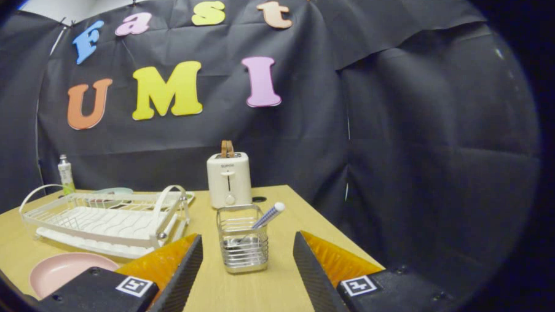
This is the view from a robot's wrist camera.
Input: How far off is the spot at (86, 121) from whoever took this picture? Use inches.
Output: 24.7 inches
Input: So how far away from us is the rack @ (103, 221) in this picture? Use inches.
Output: 13.1 inches
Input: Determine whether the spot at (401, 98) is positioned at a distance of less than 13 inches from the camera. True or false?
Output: False
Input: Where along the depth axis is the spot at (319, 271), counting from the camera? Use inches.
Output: 3.5 inches
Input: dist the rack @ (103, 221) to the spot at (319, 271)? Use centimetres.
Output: 54.0 centimetres
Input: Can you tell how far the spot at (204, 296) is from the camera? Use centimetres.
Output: 18.6 centimetres
